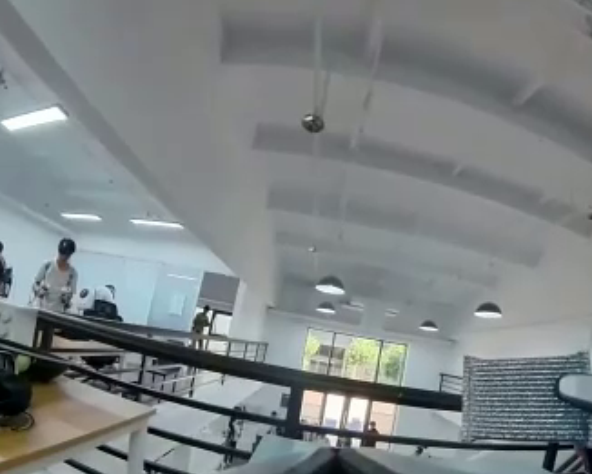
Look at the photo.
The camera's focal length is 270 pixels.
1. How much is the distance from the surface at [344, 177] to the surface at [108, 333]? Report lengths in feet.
~12.4 ft
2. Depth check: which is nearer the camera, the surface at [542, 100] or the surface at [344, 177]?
the surface at [542, 100]
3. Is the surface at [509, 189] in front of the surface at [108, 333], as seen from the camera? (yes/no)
no
